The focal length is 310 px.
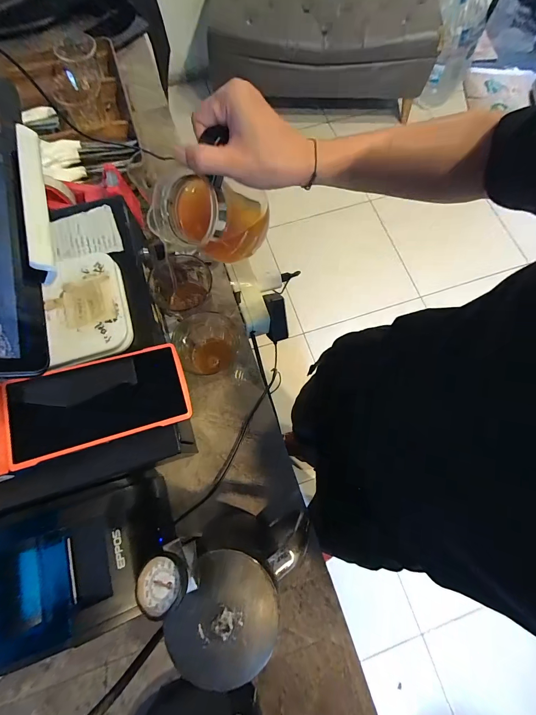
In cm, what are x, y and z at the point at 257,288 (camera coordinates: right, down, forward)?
(-1.7, -11.2, 49.6)

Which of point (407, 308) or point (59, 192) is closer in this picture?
point (59, 192)

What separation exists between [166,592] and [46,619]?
159mm

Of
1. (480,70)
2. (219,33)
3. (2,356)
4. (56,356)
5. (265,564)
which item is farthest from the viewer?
(480,70)

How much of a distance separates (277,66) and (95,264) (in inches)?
67.54

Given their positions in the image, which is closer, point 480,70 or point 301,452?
point 301,452

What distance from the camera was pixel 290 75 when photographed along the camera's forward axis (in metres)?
1.503

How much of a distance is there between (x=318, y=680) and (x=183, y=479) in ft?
0.829

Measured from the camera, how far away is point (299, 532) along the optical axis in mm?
278

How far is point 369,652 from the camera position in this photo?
100.8 cm

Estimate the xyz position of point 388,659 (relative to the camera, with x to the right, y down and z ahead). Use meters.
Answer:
(0.396, 0.993, 1.007)

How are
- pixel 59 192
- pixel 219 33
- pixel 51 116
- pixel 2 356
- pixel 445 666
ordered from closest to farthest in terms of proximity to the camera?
pixel 2 356 → pixel 59 192 → pixel 51 116 → pixel 445 666 → pixel 219 33

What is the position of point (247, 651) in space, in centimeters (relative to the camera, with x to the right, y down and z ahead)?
(-1.5, 21.8, 22.7)

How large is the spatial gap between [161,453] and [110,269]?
8.63 inches

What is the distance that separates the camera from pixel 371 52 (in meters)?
1.410

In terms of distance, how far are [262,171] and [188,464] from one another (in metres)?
0.342

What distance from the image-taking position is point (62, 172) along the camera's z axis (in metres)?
0.477

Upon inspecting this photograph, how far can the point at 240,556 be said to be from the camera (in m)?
0.253

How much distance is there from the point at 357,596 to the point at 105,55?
1.638m

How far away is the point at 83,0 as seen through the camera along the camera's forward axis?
2.009 ft

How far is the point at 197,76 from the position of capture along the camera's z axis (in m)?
1.677

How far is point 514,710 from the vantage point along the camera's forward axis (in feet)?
2.942

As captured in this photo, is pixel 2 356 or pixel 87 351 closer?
pixel 2 356
